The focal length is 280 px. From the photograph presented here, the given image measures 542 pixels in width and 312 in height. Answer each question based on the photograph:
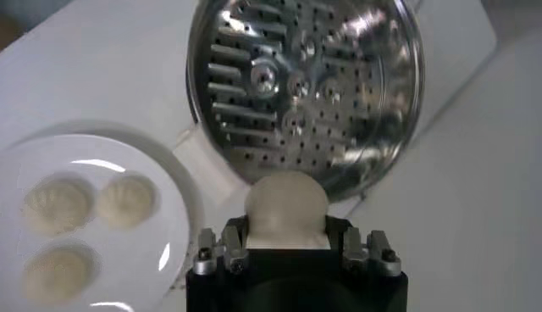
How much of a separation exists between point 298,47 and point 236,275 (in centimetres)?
31.5

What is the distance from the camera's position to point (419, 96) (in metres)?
0.36

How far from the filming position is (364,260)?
14.5 cm

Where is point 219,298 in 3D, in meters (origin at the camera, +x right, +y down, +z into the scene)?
(-0.025, 0.064, 0.126)

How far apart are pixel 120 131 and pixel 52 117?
94mm

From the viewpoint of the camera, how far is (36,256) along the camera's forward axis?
416mm

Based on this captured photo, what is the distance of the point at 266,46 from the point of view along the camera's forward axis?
35.9 cm

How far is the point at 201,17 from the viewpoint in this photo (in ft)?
0.91

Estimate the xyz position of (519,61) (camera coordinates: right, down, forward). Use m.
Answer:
(0.612, -0.238, 0.686)

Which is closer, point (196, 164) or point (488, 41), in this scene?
point (196, 164)

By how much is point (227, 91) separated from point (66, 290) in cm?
39.5

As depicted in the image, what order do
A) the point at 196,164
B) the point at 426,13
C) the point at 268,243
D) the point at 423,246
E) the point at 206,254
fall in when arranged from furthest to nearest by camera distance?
the point at 423,246 > the point at 426,13 > the point at 196,164 > the point at 268,243 > the point at 206,254

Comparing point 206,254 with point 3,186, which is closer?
point 206,254

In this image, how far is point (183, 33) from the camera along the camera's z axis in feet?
1.51

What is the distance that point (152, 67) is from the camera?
451mm

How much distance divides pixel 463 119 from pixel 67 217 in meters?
0.83

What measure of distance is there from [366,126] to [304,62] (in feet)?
0.42

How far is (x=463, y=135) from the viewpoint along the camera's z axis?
2.233 ft

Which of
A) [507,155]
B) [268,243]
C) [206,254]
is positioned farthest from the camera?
[507,155]

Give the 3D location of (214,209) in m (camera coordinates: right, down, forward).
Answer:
(-0.108, 0.095, 0.504)

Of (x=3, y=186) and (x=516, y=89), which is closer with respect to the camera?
(x=3, y=186)

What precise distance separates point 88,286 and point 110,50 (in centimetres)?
37.8

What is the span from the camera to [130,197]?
0.44m
